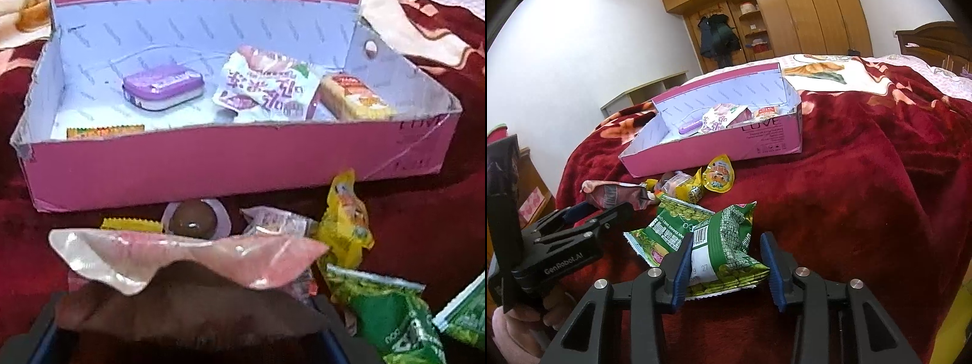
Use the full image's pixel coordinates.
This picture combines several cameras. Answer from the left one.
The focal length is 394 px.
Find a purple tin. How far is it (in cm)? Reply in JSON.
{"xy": [164, 87], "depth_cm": 28.3}
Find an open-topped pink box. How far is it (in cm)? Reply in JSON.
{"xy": [243, 169], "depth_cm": 21.1}
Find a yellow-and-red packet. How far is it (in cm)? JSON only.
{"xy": [358, 97], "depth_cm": 27.0}
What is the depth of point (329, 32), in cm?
32.8
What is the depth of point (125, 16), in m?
0.300
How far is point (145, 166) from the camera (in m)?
0.202
